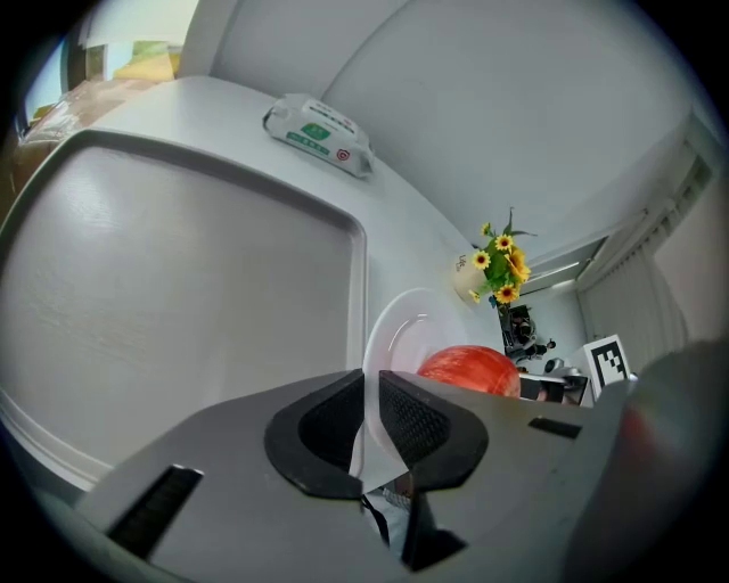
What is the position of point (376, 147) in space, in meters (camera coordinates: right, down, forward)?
(0.022, -0.422, 0.413)

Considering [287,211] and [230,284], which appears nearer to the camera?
[230,284]

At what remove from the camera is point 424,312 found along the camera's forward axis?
14.9cm

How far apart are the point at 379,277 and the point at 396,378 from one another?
14.9 cm

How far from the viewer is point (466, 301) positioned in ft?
1.307

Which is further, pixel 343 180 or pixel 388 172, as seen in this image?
pixel 388 172

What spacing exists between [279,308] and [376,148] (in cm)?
53.1

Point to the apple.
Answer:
[473, 369]

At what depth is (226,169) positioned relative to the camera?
108mm

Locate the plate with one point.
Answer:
(394, 336)

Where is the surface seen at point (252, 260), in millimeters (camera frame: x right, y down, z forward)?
(-92, -25, 119)

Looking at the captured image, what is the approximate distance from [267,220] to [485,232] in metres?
0.401

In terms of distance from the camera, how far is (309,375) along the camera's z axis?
0.123 m

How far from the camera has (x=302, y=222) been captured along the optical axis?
6.18 inches

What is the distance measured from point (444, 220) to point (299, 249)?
51.8 centimetres

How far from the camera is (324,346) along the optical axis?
13.8 cm

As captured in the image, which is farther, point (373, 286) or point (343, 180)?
point (343, 180)

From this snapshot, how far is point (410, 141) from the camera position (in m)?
0.399

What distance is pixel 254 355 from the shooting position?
10.3cm
